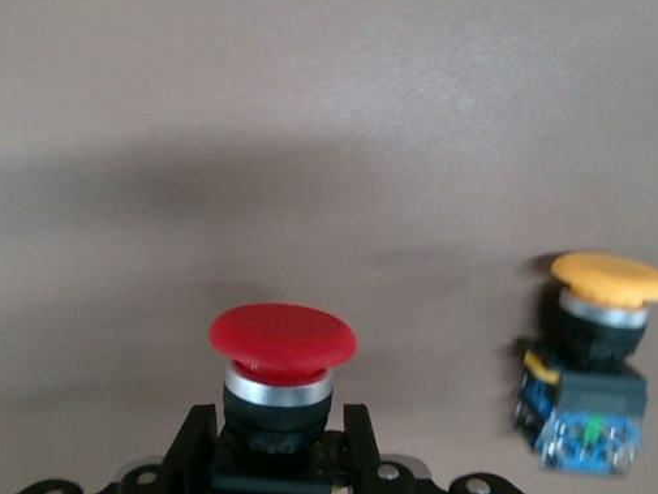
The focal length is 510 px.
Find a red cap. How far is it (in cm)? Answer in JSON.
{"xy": [282, 336], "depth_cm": 13.1}
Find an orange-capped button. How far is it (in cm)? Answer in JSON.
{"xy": [594, 364], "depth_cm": 17.9}
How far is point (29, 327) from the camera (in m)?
0.200
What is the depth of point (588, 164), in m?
0.188
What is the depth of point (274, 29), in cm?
17.8
